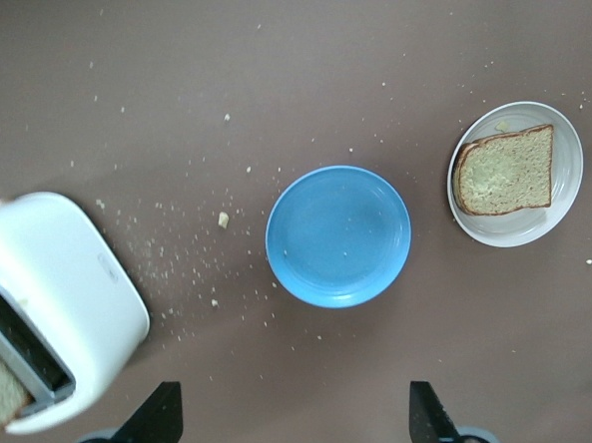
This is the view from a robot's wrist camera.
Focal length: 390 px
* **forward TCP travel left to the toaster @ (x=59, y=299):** 21.0 cm.
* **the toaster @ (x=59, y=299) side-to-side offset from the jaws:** Left: 24.7 cm.
